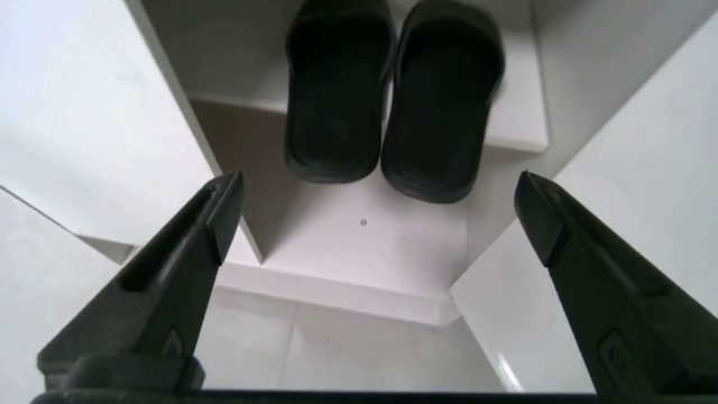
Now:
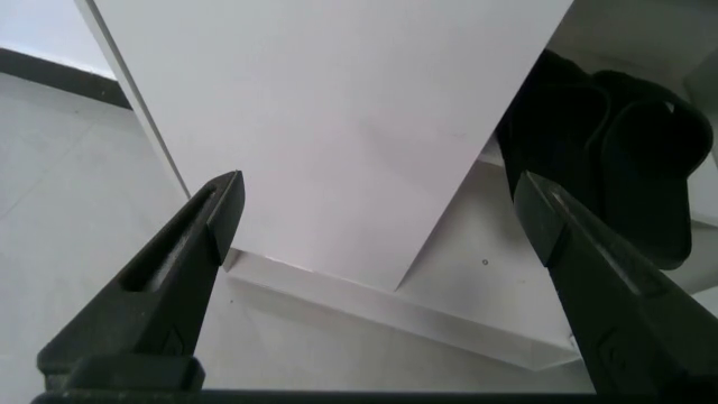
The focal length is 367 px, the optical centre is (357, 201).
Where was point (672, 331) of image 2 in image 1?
on the gripper
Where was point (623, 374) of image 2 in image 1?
on the gripper
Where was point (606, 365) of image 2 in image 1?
on the gripper
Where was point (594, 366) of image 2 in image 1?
on the gripper
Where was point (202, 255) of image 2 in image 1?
on the gripper
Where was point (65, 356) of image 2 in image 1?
on the gripper
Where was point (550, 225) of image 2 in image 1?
on the gripper
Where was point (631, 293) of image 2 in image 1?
on the gripper
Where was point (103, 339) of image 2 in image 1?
on the gripper
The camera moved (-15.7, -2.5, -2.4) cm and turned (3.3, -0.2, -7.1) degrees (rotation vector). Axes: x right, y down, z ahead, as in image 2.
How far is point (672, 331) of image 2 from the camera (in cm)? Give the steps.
Same point in image 1: it moves with the camera, so can't triangulate
Estimated depth ≈ 6.6 cm
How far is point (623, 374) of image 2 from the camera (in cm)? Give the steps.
Same point in image 1: it moves with the camera, so can't triangulate
Estimated depth ≈ 7.4 cm
